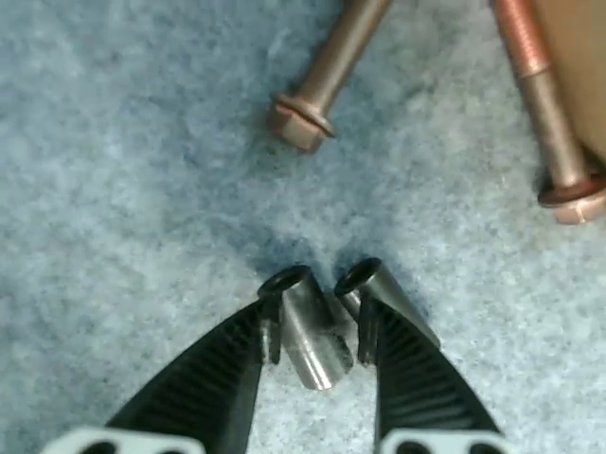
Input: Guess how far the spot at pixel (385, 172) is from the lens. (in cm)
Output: 12.5 centimetres
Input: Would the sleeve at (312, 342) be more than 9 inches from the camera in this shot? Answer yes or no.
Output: No
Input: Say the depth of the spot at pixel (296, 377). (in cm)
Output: 14.5 centimetres
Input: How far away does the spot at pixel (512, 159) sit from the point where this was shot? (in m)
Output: 0.126 metres
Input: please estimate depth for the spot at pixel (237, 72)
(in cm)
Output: 11.3 centimetres
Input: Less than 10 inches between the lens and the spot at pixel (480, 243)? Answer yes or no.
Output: Yes
